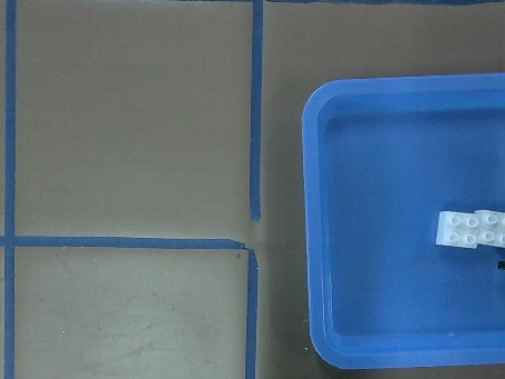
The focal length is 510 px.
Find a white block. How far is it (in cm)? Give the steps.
Location: (458, 228)
Opposite edges: (437, 227), (477, 231)
Size in the image = sqrt((477 - 437)^2 + (231 - 227)^2) = 40 px
True size ≈ 3.6 cm
Depth = focal length * true size / size in the image = 510 * 3.6 / 40 = 45.9 cm
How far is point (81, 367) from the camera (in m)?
0.510
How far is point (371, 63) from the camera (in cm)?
49.6
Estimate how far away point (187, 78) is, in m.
0.499
